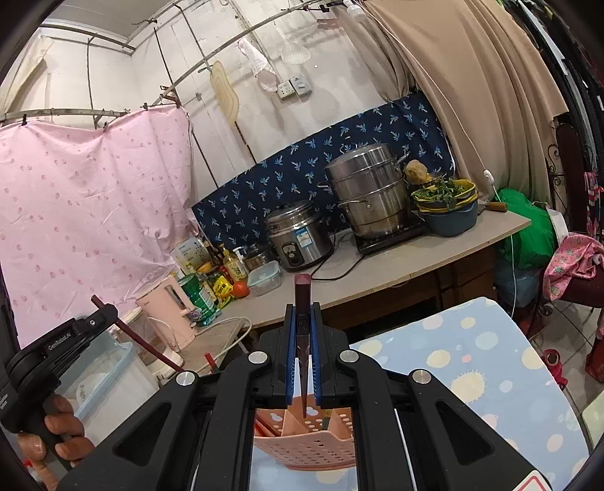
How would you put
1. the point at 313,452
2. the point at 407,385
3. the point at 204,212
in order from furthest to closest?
the point at 204,212
the point at 313,452
the point at 407,385

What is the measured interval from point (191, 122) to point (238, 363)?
1.553m

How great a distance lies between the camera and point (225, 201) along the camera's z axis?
123.9 cm

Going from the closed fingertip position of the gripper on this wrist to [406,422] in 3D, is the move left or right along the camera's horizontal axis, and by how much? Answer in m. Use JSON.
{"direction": "right", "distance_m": 0.032}

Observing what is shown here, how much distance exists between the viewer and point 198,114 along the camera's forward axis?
1154 mm

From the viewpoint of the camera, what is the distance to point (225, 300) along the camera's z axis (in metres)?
1.018

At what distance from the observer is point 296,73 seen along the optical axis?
1.020m

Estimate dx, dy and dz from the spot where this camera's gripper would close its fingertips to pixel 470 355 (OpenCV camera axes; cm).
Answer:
(30.1, 14.7, 18.7)

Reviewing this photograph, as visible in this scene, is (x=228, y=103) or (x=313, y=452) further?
(x=228, y=103)

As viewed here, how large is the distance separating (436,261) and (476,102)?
0.834 metres

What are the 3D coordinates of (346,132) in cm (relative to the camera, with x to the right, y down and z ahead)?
(20.9, -59.0, 101.4)

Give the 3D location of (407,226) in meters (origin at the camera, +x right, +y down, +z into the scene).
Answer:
(0.386, -0.100, 0.804)

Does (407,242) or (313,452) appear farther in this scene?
(407,242)

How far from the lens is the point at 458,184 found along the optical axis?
69.2cm

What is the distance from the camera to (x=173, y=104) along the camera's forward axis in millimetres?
1048

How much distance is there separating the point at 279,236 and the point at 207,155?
76.5 cm

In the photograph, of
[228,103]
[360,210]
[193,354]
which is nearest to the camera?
[193,354]

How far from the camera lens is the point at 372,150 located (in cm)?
72.1

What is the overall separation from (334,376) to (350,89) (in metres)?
1.356

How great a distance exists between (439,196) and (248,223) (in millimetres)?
986

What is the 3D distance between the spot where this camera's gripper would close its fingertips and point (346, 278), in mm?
655

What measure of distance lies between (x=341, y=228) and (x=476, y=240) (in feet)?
2.468

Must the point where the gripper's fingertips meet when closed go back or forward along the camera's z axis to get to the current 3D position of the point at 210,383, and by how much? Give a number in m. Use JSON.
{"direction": "back", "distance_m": 0.060}

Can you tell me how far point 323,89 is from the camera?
3.425ft

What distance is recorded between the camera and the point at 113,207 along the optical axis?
0.748m

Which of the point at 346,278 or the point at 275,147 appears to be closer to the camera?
the point at 346,278

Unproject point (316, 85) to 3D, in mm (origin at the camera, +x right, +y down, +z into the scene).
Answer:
(69, -920, 1039)
